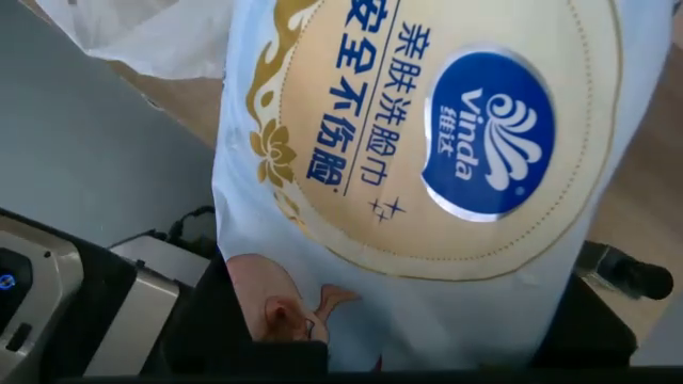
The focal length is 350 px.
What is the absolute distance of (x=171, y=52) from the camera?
1.182ft

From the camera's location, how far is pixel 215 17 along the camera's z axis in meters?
0.35

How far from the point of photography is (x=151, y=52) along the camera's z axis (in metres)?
0.36

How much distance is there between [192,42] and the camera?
359 mm

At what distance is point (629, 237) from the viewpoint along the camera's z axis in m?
0.47

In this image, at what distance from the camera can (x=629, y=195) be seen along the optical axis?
0.47m

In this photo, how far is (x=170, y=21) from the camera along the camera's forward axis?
0.35 m

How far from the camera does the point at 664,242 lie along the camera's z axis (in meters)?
0.47

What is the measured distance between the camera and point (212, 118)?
0.43 m
